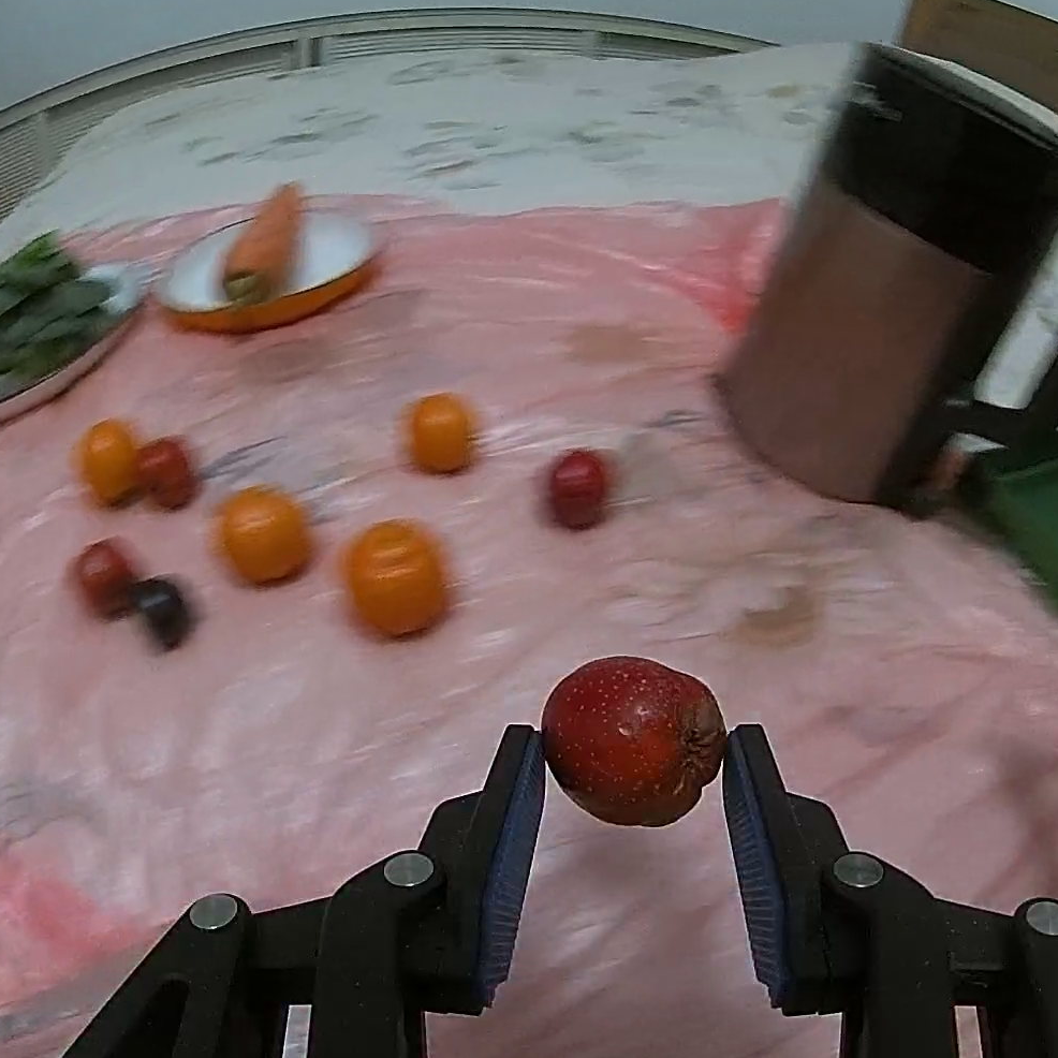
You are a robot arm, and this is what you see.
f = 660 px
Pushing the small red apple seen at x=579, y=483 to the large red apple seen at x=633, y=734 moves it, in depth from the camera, closer
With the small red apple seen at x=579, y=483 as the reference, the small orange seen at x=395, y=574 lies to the left in the picture.
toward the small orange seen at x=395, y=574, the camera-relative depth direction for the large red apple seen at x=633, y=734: farther
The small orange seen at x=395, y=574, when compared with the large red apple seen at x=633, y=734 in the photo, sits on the left.
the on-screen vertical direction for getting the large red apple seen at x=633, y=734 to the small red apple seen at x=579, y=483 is up
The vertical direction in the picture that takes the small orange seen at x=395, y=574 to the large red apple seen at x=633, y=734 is down.
